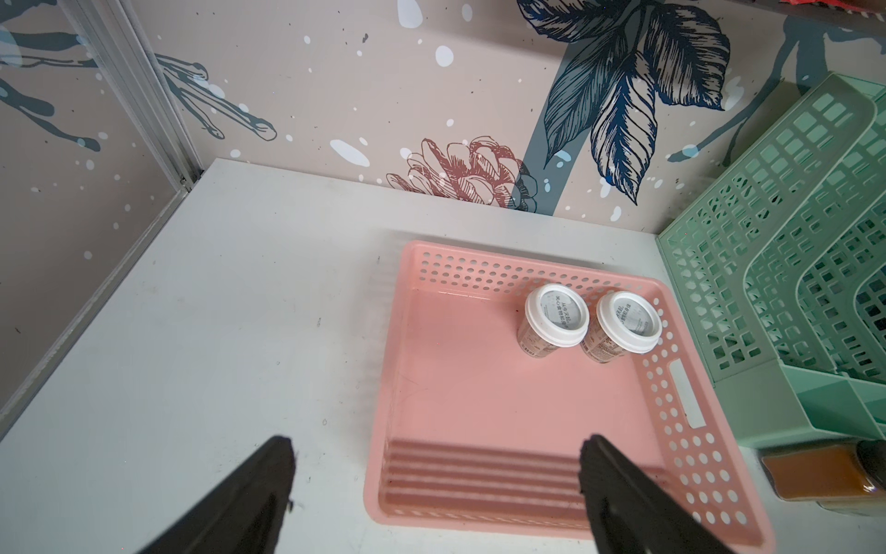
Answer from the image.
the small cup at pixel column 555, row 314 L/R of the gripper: right
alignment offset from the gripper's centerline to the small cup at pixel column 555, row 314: right by 13.7 cm and down by 11.8 cm
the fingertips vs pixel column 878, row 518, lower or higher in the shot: higher
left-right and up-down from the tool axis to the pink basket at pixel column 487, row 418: right by 5.6 cm and down by 21.0 cm
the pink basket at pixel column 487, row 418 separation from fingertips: 28.3 cm
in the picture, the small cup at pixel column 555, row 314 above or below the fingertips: above
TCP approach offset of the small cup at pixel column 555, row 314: 23.8 cm
